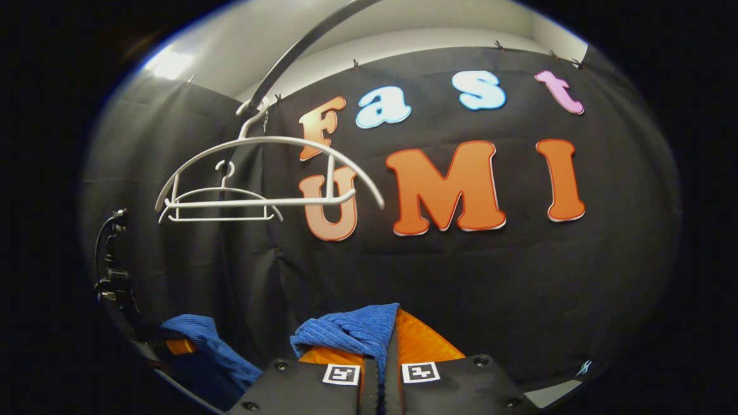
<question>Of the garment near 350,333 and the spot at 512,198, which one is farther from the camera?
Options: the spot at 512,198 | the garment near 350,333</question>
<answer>the spot at 512,198</answer>
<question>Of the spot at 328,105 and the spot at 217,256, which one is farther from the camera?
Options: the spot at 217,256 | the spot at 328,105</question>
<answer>the spot at 328,105</answer>
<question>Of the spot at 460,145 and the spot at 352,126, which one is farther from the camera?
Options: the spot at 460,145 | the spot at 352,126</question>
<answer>the spot at 352,126</answer>
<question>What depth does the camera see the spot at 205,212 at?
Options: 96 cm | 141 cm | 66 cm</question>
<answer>66 cm</answer>
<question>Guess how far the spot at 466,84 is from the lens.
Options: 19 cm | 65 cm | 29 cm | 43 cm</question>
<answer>65 cm</answer>
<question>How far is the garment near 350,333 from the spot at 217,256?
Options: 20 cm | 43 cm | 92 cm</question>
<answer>92 cm</answer>
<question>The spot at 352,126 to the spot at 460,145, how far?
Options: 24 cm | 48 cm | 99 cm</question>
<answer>48 cm</answer>
